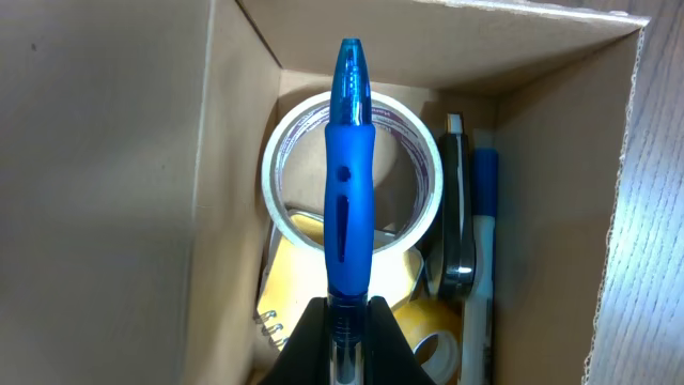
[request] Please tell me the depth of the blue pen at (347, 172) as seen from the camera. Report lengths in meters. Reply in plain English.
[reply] Relative to the camera, the blue pen at (347, 172) sits at a depth of 0.072 m.
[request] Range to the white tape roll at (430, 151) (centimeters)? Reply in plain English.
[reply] In camera coordinates, the white tape roll at (430, 151) has a depth of 16.9 cm.
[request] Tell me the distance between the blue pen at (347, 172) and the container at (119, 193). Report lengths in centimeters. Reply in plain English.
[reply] distance from the blue pen at (347, 172) to the container at (119, 193) is roughly 8.2 cm
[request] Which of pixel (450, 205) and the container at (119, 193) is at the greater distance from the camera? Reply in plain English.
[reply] Comparing how far pixel (450, 205) and the container at (119, 193) are from the camera, the farther is pixel (450, 205).
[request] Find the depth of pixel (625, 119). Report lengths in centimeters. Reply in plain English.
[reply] From the viewpoint of this photo, pixel (625, 119) is 10.6 cm away.
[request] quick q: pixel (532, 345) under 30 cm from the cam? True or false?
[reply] true
